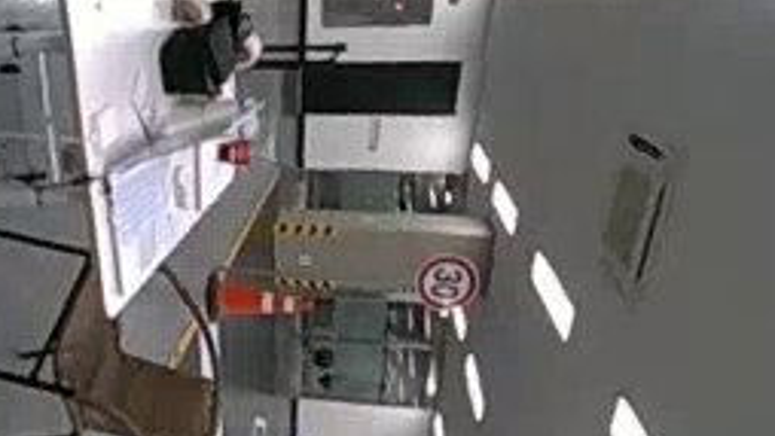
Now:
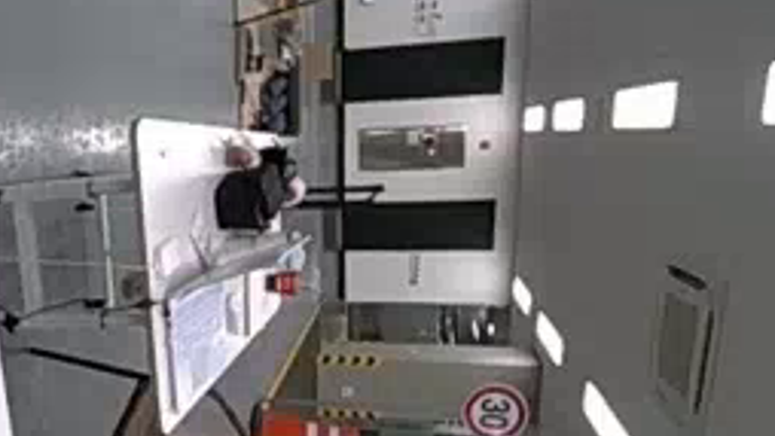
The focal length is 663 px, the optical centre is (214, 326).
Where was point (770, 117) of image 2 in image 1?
out of view
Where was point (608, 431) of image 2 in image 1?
[553, 299]
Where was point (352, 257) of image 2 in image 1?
[312, 121]
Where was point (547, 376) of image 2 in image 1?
[499, 246]
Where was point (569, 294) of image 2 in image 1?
[528, 163]
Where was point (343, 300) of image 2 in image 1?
[301, 166]
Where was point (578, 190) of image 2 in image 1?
[545, 52]
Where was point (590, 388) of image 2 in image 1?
[539, 258]
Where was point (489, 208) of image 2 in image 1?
[455, 71]
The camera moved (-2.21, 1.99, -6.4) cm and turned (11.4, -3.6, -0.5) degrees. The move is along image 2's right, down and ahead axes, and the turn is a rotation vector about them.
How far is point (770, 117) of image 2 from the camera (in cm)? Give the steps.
Match in image 1: out of view, so can't triangulate
Depth by eye ≈ 287.3 cm
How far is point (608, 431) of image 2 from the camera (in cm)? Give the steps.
Match in image 1: (553, 299)
Lens distortion: small
Without the rotation = (553, 299) rotated by (-11.4, 3.6, 0.5) degrees = (612, 437)
Parallax in y = 437 − 431 = 6 px, too small to triangulate
Depth by eye ≈ 509.4 cm
